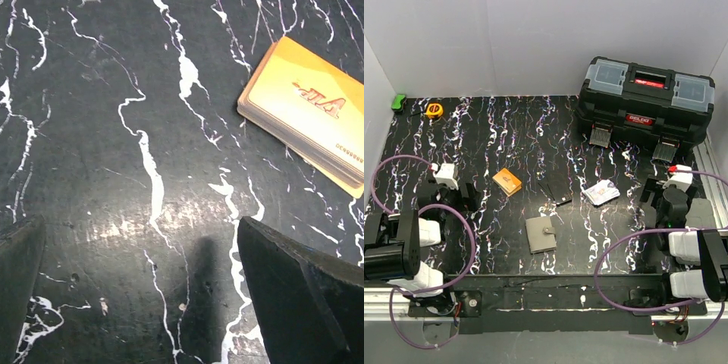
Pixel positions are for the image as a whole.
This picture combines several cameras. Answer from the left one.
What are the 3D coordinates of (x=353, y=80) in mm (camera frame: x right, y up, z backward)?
(102, 61, -209)

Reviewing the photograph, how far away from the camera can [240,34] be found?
215 mm

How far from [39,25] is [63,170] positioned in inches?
3.50

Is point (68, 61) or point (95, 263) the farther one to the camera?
point (68, 61)

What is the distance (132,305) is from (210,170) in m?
0.081

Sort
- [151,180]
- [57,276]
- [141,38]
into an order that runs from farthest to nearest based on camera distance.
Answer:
[141,38] > [151,180] > [57,276]

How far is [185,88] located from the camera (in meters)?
0.192

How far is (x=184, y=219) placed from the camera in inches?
6.68

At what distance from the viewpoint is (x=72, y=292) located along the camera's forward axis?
0.145m

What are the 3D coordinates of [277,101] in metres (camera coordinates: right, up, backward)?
(0.052, 0.045, -0.190)

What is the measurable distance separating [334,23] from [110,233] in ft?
0.691

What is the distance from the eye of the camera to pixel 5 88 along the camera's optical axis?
163 millimetres

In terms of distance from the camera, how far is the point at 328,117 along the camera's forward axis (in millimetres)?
196

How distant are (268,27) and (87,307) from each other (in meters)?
0.203

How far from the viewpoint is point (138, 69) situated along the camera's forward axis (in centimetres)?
18.8

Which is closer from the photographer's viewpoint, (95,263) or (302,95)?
(95,263)

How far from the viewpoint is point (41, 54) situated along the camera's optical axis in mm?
174

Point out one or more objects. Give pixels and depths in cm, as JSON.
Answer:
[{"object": "orange card block", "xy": [323, 122], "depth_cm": 19.4}]
